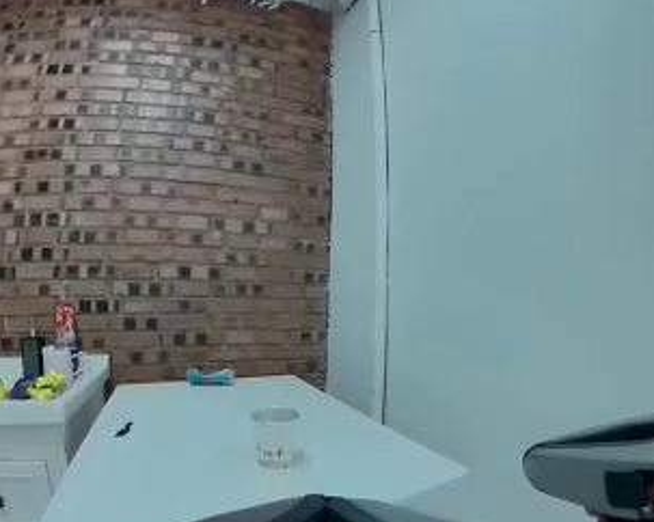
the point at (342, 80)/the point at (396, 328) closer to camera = the point at (396, 328)
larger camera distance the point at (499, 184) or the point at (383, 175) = the point at (383, 175)
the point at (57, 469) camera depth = 19 inches
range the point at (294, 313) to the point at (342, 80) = 40 inches
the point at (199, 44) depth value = 49 inches
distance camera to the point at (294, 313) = 50 inches
